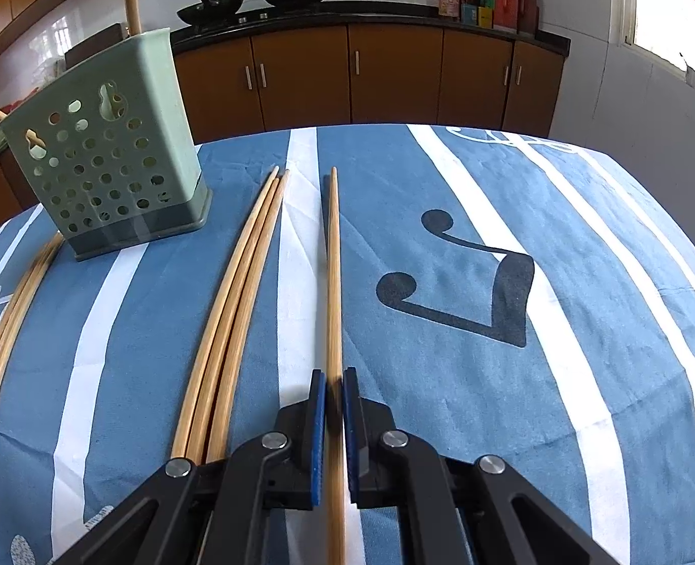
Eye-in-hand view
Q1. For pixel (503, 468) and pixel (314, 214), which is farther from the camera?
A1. pixel (314, 214)

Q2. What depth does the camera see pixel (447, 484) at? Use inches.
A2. 2.3

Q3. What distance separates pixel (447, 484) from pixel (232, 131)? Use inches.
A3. 56.7

